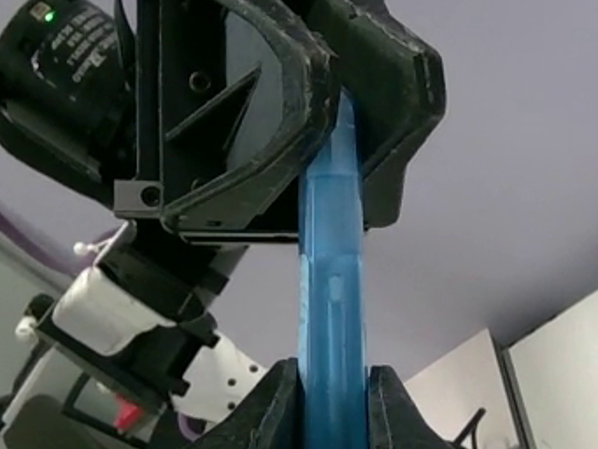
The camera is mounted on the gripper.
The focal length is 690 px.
As far as I can tell, the spot at (542, 235) is 76.4 cm from the camera.
Of the spot at (553, 362) and the spot at (242, 99), the shallower in depth is the spot at (242, 99).
The spot at (444, 132) sits deeper in the scene than the spot at (320, 113), by 59.3 cm.
